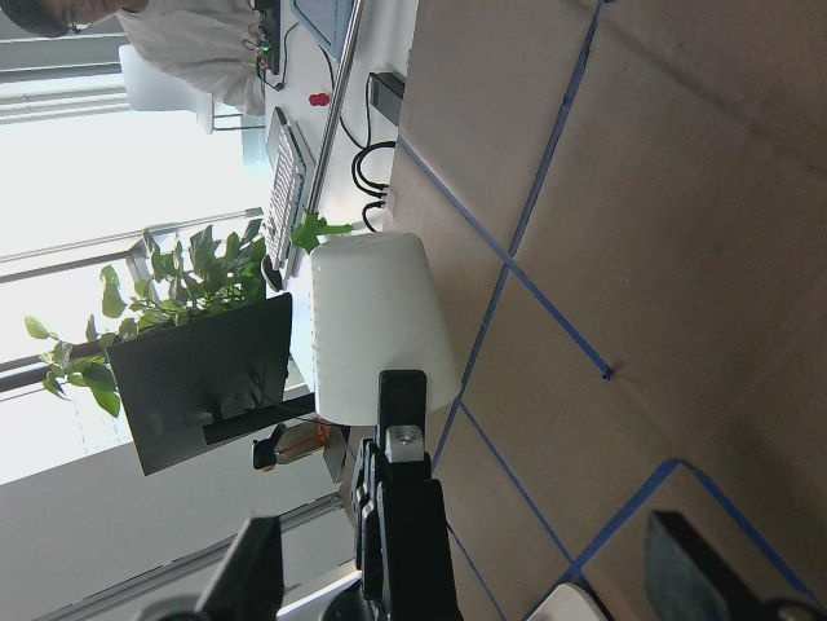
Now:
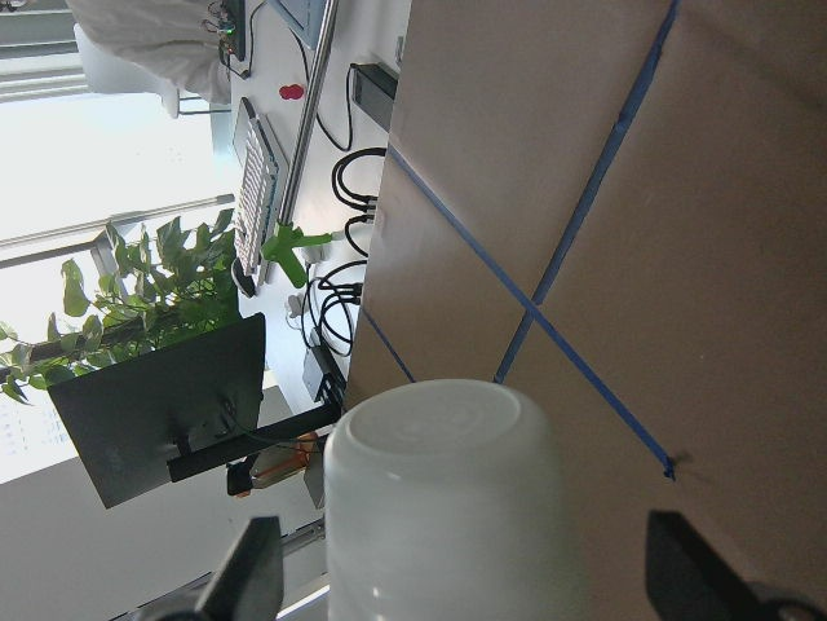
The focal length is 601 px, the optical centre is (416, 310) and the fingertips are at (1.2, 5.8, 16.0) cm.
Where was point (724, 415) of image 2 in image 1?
[643, 325]
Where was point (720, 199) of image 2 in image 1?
[631, 158]
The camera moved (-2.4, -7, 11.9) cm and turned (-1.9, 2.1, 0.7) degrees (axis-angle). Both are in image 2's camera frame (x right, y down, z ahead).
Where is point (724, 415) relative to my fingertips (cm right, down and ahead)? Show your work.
Match in image 1: (643, 325)
Lens distortion: small
Corrected for the turn = (643, 325) rotated by (1.9, -2.1, -0.7) degrees = (618, 302)
Parallax in y = 302 - 415 = -113 px
Pixels from centre = 302 - 310 = -8 px
Depth = (focal length × move down - pixels from centre × move ahead) / parallax = (601 × (-7) - (-8) × 11.9) / (-113) = (-4207 - (-95.2)) / (-113) = -4111.8 / (-113) = 36.4 cm
Right of the camera = (x - centre x) × depth / focal length = (724 - 416) × 36.4 / 601 = 18.7 cm
Down from the camera = (y - centre y) × depth / focal length = (415 - 310) × 36.4 / 601 = 6.4 cm
From the fingertips = (right, down, depth) - fingertips = (18.7, 6.4, 36.4) - (1.2, 5.8, 16.0) = (17.5, 0.6, 20.4) cm
Between the fingers? no
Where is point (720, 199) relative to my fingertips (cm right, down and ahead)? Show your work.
Match in image 1: (631, 158)
Lens distortion: small
Corrected for the turn = (631, 158) rotated by (1.9, -2.1, -0.7) degrees = (606, 136)
Parallax in x = 606 - 720 = -114 px
Pixels from centre = 606 - 416 = 190 px
Depth = (focal length × move right - pixels from centre × move ahead) / parallax = (601 × (-2.4) - 190 × 11.9) / (-114) = (-1442.4 - 2261) / (-114) = -3703.4 / (-114) = 32.5 cm
Right of the camera = (x - centre x) × depth / focal length = (720 - 416) × 32.5 / 601 = 16.4 cm
Down from the camera = (y - centre y) × depth / focal length = (199 - 310) × 32.5 / 601 = -6.0 cm
From the fingertips = (right, down, depth) - fingertips = (16.4, -6.0, 32.5) - (1.2, 5.8, 16.0) = (15.2, -11.8, 16.5) cm
Between the fingers? no
